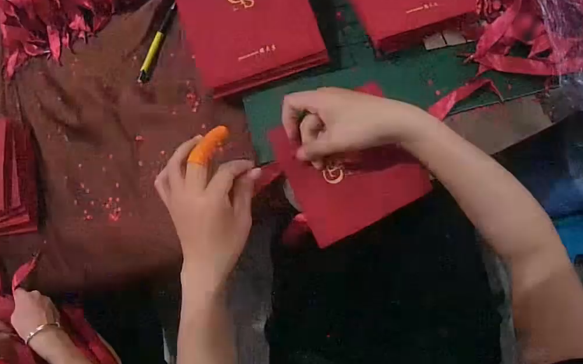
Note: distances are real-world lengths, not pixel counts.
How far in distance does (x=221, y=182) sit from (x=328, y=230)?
4.97 inches

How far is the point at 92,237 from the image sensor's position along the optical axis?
432 mm

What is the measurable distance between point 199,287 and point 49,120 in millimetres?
350

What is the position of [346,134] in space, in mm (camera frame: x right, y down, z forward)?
(51, -43, 325)

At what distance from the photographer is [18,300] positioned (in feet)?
1.186

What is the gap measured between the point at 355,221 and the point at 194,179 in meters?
0.172

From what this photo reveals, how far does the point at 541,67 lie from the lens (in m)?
0.365

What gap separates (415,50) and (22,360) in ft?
2.304

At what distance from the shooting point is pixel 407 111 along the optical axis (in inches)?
12.44

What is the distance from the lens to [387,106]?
1.040ft

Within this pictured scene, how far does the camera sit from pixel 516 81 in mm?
373

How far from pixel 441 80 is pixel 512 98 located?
102 millimetres

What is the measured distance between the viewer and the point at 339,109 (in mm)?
326

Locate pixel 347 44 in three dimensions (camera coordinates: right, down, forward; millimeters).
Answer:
(68, -162, 400)

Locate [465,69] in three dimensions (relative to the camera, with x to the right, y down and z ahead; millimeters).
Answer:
(215, -131, 383)

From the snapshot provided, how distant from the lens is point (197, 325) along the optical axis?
13.62 inches

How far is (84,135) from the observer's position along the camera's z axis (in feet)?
1.436

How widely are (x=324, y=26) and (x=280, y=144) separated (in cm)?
15.8
